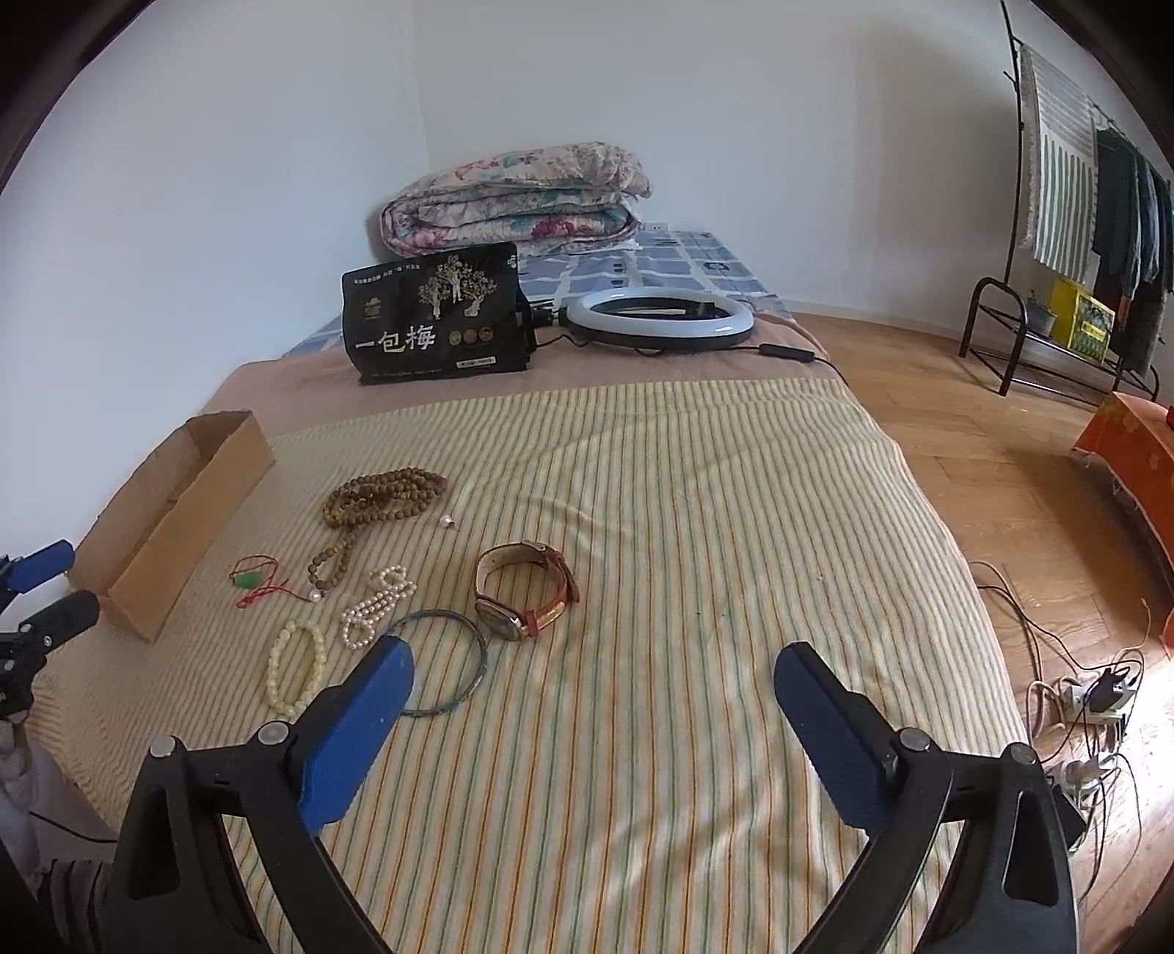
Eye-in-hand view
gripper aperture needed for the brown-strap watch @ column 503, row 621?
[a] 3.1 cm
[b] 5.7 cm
b
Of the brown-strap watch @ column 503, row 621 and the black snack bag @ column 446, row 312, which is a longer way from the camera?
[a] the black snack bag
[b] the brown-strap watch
a
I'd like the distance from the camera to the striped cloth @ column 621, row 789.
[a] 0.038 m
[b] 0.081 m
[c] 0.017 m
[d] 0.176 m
d
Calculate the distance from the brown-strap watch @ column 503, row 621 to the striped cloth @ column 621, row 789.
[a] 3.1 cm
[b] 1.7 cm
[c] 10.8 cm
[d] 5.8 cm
c
